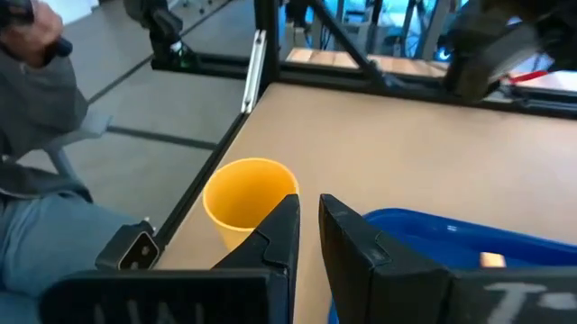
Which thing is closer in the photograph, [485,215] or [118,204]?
[485,215]

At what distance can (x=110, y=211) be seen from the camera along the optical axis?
71.2 centimetres

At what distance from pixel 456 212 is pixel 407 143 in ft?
0.444

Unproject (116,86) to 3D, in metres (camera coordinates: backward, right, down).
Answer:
(-2.329, -1.360, -0.594)

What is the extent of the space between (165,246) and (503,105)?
57.8cm

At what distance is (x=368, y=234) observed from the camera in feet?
0.245

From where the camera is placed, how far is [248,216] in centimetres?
30.5

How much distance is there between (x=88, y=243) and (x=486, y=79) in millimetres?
734

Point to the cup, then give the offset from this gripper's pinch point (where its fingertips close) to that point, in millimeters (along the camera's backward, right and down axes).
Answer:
(244,198), offset (-184, -53, 18)

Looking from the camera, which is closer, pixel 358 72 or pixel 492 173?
pixel 492 173

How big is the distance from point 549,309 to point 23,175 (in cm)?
92.5

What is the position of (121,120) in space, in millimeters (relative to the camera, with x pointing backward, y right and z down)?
(-1991, -1130, -281)

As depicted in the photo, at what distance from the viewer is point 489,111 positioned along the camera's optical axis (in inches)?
20.28

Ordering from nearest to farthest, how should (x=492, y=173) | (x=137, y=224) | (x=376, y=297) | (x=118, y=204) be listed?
(x=376, y=297) < (x=137, y=224) < (x=492, y=173) < (x=118, y=204)

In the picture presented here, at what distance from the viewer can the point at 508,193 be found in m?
0.380

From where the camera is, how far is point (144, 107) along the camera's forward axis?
6.855 ft

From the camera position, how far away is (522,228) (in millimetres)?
342

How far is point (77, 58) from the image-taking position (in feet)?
9.051
